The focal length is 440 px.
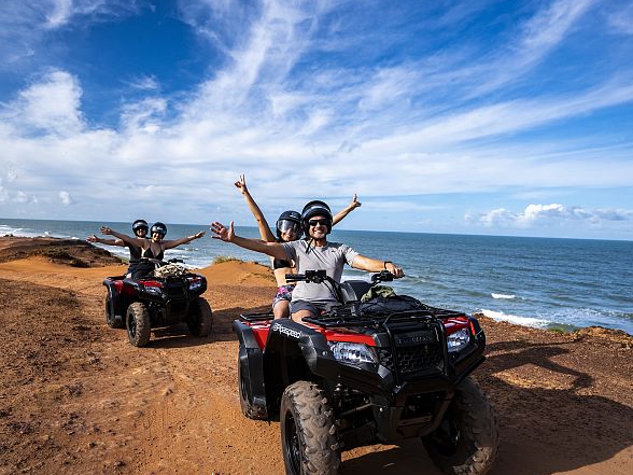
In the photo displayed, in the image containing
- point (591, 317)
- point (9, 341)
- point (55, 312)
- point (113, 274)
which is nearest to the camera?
point (9, 341)

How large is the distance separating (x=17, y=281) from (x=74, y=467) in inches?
464

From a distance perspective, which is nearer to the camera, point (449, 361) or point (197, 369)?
point (449, 361)

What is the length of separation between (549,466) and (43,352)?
21.5ft

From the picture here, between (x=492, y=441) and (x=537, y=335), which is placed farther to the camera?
(x=537, y=335)

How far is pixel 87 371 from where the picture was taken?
5.79 metres

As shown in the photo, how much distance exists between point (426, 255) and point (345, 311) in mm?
62390

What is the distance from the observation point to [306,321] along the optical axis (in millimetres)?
3248

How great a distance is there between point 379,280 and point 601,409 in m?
3.53

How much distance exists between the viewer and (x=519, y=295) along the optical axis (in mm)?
26091

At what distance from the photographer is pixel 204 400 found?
16.5 feet

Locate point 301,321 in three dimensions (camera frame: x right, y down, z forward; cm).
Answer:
(-12, 63, 334)

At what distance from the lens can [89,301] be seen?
10.9 metres

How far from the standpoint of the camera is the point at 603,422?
493cm

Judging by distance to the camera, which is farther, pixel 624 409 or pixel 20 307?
pixel 20 307

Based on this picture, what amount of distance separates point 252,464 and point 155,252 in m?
5.69

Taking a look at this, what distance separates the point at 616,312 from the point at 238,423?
870 inches

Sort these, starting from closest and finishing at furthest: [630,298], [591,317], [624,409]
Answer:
[624,409], [591,317], [630,298]

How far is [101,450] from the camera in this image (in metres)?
3.70

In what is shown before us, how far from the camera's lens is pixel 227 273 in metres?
19.4

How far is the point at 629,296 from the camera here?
92.7 feet

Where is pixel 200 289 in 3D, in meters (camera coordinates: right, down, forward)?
(-2.11, 0.94, 7.85)

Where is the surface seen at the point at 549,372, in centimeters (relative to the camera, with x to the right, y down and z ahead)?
(334, 195, 671)
